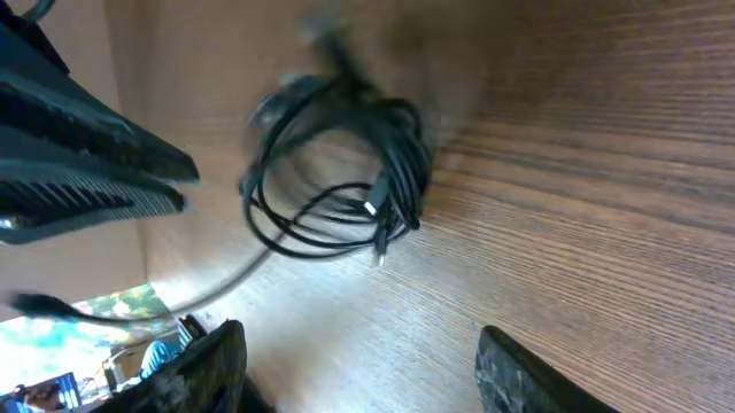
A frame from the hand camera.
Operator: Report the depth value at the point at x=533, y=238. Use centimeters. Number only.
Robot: 17.0
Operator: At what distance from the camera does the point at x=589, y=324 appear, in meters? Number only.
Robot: 0.157
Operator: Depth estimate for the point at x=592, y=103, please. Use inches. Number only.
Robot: 5.6
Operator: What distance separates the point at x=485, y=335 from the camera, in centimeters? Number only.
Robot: 8.9
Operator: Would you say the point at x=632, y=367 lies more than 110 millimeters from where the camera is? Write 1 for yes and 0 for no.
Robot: 1
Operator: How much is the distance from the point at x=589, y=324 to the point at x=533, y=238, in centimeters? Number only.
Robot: 4.2
